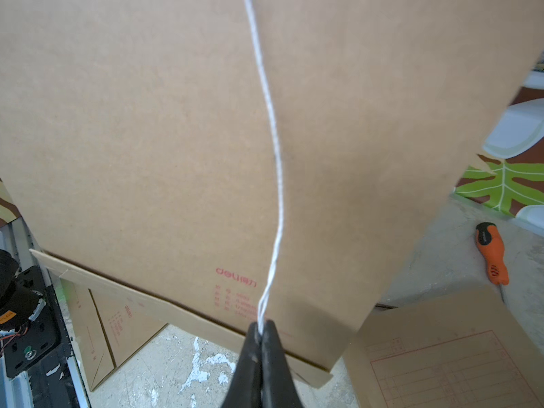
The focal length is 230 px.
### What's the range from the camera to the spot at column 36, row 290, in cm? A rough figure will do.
About 42 cm.

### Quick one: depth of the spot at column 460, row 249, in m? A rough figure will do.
About 0.44 m.

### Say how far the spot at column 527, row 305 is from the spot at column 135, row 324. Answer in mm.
About 632 mm.

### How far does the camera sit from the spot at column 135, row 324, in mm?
About 380 mm.

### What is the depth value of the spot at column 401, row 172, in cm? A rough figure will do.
About 7 cm.

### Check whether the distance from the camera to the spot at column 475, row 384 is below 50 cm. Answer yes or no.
Yes.

